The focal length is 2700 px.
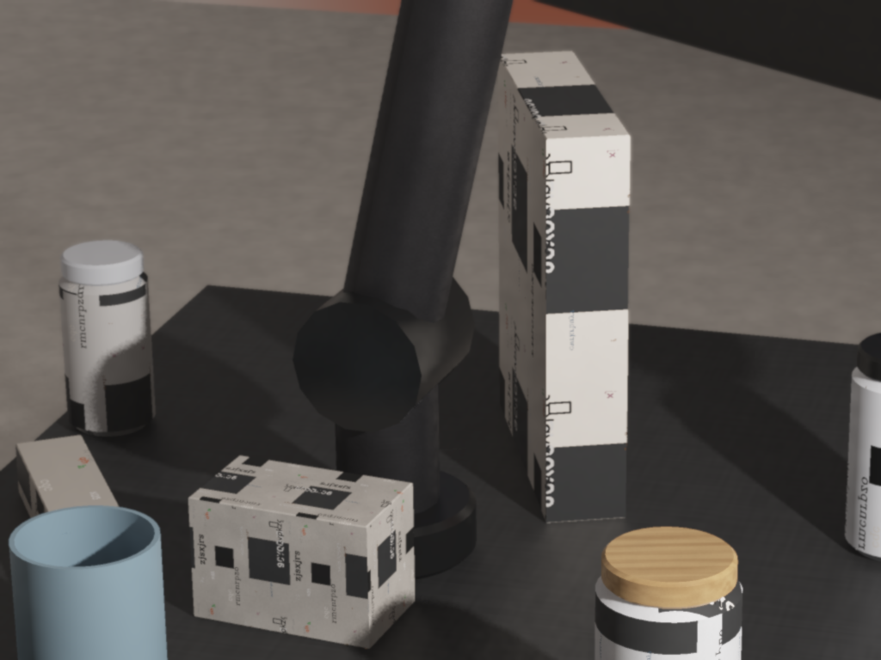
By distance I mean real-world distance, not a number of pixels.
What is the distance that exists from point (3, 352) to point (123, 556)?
269.3 cm

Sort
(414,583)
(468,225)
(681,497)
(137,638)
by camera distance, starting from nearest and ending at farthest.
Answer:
1. (137,638)
2. (414,583)
3. (681,497)
4. (468,225)

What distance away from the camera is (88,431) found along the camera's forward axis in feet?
6.181

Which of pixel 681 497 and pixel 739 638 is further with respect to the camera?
pixel 681 497

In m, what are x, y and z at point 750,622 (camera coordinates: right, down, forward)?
(0.185, 0.175, 1.607)

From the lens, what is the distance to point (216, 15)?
243.97 inches

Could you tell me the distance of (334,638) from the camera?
62.52 inches

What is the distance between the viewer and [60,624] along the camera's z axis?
4.875ft

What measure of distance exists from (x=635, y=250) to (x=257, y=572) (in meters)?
3.066

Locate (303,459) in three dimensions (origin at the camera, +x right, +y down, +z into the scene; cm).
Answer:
(-9.4, 8.9, 184.4)

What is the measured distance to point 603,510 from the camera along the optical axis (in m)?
1.743

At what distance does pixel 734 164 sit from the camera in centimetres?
506.8

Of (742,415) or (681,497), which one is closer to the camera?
(681,497)

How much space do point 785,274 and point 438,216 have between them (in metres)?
2.953

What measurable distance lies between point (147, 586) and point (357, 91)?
412.5 cm

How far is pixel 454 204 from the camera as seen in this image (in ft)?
5.244

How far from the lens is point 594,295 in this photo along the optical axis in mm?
1690
